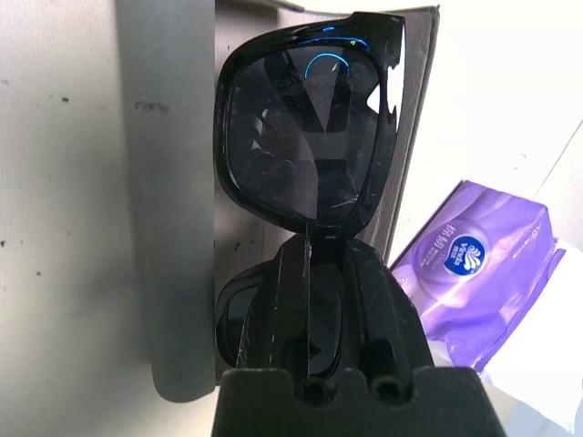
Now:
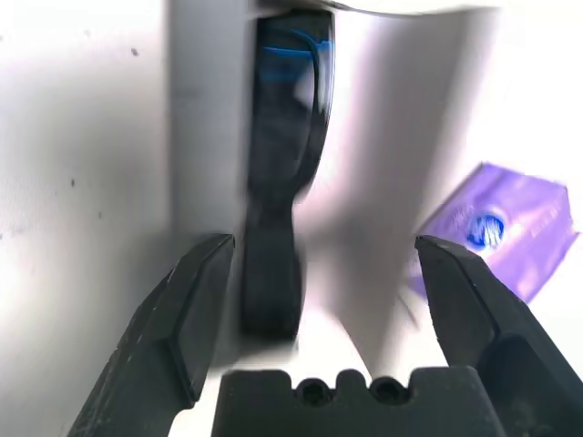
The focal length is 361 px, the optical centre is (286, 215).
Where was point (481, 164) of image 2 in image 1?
[461, 183]
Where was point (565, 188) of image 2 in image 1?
[545, 207]
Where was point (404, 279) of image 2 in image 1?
hidden
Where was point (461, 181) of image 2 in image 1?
[440, 201]
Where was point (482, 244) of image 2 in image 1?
[462, 269]
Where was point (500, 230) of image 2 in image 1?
[481, 253]
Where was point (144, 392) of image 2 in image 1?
on the gripper
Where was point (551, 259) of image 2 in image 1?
[534, 280]
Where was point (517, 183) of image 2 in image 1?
[497, 202]
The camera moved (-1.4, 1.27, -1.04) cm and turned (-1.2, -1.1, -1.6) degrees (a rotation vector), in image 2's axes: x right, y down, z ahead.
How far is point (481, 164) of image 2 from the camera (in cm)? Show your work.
In image 1: (461, 183)
Lens distortion: small
With the camera's turn undone = (461, 183) rotated by (1.2, 1.1, 1.6) degrees = (471, 180)
Parallax in y = 180 - 164 = 16 px
Pixels from centre = 180 - 215 = -35 px
Depth = (focal length * move down - pixels from centre * move ahead) / parallax = (361 * 1.27 - (-35) * (-1.04)) / 16 = (458.47 - 36.4) / 16 = 422.07 / 16 = 26.4 cm
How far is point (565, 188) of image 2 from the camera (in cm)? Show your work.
In image 1: (545, 207)
Lens distortion: small
With the camera's turn undone = (545, 207) rotated by (1.2, 1.1, 1.6) degrees = (556, 207)
Parallax in y = 207 - 188 = 19 px
Pixels from centre = 207 - 215 = -8 px
Depth = (focal length * move down - pixels from centre * move ahead) / parallax = (361 * 1.27 - (-8) * (-1.04)) / 19 = (458.47 - 8.32) / 19 = 450.15 / 19 = 23.7 cm
